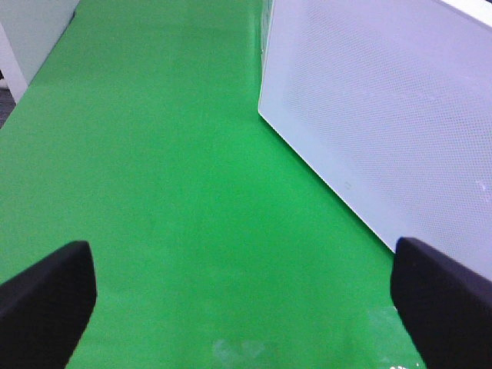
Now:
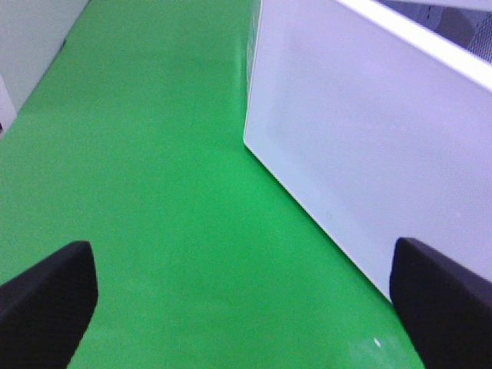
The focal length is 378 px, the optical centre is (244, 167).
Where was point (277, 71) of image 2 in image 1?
[293, 32]
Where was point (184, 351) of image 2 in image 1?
[200, 316]
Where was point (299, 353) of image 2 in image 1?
[316, 319]
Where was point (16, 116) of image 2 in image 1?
[27, 87]
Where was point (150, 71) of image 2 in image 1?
[161, 41]
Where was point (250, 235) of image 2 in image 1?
[266, 204]
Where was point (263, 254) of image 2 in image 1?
[278, 223]
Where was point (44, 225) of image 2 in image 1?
[59, 194]
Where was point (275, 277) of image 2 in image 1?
[291, 246]
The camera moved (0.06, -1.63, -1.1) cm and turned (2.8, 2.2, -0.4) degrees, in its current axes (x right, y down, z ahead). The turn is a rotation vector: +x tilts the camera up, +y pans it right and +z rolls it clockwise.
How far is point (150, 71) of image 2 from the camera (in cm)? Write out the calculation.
Match in image 1: (161, 41)
Lens distortion: small
Without the rotation = (161, 41) rotated by (-2.8, -2.2, 0.4) degrees = (148, 60)
Disparity in y = 60 - 71 = -11 px
Pixels from centre = 60 - 167 = -107 px
Depth = (focal length * move down - pixels from centre * move ahead) / disparity = (378 * (-1.63) - (-107) * (-1.1)) / (-11) = (-616.14 - 117.7) / (-11) = -733.84 / (-11) = 66.7 cm
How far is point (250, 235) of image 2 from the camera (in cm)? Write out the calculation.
Match in image 1: (266, 204)
Lens distortion: small
Without the rotation = (266, 204) rotated by (-2.8, -2.2, 0.4) degrees = (251, 223)
Disparity in y = 223 - 235 = -12 px
Pixels from centre = 223 - 167 = 56 px
Depth = (focal length * move down - pixels from centre * move ahead) / disparity = (378 * (-1.63) - 56 * (-1.1)) / (-12) = (-616.14 - (-61.6)) / (-12) = -554.54 / (-12) = 46.2 cm
